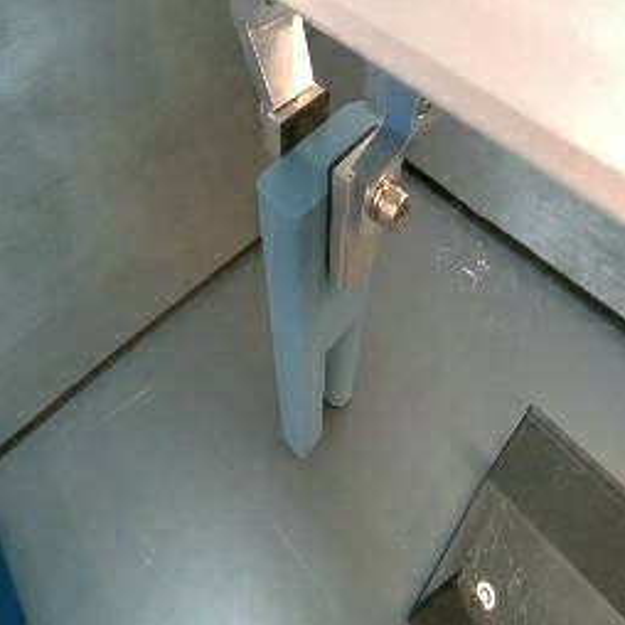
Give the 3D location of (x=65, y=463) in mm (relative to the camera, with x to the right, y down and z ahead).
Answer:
(-148, 68, 225)

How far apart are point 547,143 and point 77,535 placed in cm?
24.9

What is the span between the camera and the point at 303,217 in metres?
0.123

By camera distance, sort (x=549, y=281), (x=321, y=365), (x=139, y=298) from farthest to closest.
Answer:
(x=549, y=281), (x=139, y=298), (x=321, y=365)

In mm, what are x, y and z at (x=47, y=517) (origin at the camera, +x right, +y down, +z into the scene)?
(-149, 87, 211)

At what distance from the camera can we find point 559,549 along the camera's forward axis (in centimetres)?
20.6

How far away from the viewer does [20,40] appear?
22.0cm

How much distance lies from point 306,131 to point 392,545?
170 mm

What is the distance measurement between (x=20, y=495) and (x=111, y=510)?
54mm

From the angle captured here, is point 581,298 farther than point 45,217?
Yes

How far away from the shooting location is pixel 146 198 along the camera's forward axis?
0.853 feet

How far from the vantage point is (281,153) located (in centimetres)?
13.2

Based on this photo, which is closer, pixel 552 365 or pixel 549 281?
pixel 552 365

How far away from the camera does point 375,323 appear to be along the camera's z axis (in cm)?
28.1

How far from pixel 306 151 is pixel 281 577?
0.537 ft

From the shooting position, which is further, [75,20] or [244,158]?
[244,158]

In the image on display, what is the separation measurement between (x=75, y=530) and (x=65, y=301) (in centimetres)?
10.3

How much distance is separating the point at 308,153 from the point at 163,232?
0.170 metres

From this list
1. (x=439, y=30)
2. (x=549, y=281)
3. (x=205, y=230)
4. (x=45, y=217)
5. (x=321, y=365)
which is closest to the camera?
(x=439, y=30)

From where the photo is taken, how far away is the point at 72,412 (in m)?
0.240

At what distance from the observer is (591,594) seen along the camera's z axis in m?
0.198

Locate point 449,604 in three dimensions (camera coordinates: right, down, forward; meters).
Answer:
(0.053, 0.085, 0.149)

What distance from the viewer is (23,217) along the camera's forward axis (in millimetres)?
223
